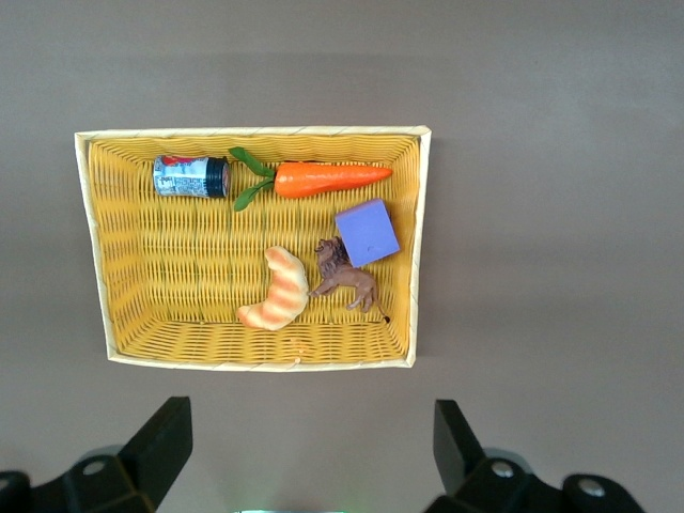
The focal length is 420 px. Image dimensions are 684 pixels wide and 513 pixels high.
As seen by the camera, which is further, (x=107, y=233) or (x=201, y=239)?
(x=201, y=239)

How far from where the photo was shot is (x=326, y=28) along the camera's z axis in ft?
1.589

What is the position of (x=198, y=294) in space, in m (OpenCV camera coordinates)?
(-0.196, 0.049, 0.554)

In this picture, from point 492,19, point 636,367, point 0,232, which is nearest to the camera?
point 492,19

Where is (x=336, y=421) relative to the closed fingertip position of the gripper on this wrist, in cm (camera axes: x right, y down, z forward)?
(-0.2, 18.0, 44.1)

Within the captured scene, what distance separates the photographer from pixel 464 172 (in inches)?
20.62

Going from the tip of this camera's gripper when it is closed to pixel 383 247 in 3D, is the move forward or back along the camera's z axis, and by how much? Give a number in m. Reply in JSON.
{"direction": "forward", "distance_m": 0.317}

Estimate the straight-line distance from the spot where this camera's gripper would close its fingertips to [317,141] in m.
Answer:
0.356

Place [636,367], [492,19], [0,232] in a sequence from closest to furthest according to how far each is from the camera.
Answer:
[492,19] → [0,232] → [636,367]

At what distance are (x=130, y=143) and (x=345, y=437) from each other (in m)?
0.486

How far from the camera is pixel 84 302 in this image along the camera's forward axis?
55.6 cm

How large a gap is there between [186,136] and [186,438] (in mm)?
377

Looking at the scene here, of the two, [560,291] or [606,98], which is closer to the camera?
[606,98]

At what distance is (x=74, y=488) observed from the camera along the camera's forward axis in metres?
0.097

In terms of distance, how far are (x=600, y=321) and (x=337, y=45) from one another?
50.7 centimetres

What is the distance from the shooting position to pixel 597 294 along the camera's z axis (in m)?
0.563

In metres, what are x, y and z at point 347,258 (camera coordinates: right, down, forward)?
(0.004, 0.000, 0.521)

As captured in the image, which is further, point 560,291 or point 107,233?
point 560,291

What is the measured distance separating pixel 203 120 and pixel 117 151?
10.6 centimetres

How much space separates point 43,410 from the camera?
23.36 inches

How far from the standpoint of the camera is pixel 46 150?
20.09 inches

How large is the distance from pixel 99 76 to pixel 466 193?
0.472 meters

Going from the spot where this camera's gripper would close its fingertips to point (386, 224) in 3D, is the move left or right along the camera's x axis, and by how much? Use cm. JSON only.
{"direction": "right", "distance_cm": 5.9}

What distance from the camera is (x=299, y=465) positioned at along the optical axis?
0.621 meters

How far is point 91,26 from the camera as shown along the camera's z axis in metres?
0.480

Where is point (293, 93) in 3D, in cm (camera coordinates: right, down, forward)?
(-6.2, -20.0, 50.0)

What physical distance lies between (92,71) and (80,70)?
1.4cm
